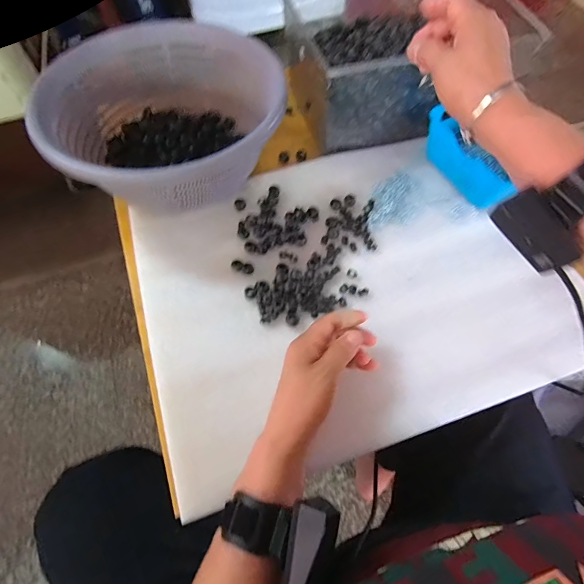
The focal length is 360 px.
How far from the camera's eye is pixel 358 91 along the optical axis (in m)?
0.47

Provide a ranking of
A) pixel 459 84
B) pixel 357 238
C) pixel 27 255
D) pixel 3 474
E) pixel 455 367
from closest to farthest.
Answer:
1. pixel 459 84
2. pixel 455 367
3. pixel 357 238
4. pixel 3 474
5. pixel 27 255

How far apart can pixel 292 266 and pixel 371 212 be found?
13.4 cm

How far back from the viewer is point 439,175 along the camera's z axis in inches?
20.08

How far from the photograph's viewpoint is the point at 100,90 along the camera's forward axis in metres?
0.49

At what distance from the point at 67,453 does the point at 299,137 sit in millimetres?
829

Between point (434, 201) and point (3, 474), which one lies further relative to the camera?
point (3, 474)

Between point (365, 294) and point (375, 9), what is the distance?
141.0 cm

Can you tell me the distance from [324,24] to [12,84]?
3.889ft

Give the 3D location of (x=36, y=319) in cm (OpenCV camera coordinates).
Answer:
(-67.7, 7.2, 94.8)

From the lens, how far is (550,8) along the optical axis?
1.83m

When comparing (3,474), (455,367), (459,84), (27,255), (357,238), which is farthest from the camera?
(27,255)

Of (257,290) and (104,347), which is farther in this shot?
(104,347)

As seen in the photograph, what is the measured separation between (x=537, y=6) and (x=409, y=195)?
2.07 metres

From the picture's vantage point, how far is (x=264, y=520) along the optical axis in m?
0.28

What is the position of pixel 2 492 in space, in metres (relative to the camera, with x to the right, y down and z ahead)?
(-0.627, 0.435, 0.775)

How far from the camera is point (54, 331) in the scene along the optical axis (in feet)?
3.07

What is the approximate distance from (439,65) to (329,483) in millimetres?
780

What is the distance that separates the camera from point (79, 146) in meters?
0.46

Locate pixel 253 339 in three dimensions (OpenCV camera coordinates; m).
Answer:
(-0.043, 0.052, 0.396)

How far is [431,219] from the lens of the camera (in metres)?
0.48

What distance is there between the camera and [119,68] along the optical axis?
492mm

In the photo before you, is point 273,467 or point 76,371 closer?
point 273,467
